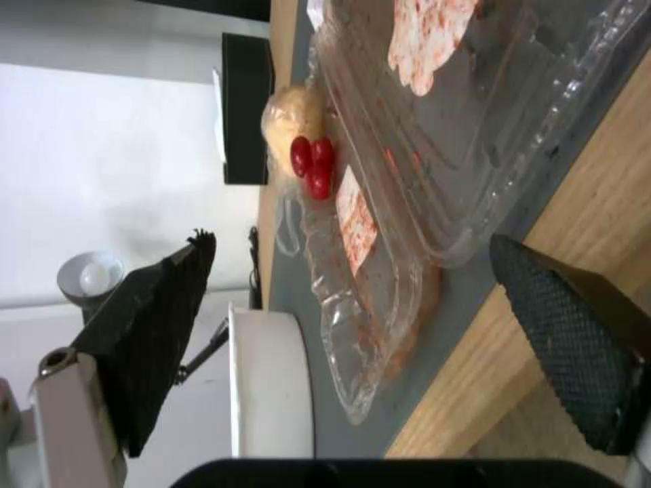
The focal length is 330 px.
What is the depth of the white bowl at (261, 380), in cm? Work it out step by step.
True size ≈ 9.3 cm
Edges: (230, 381), (308, 379)
Size in the image = √((308 - 230)² + (381 - 379)²) = 78 px
Depth = focal length · true size / size in the image = 330 · 9.3 / 78 = 39.3 cm
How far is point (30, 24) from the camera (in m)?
0.70
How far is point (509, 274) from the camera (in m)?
0.11
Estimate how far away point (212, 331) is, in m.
1.17
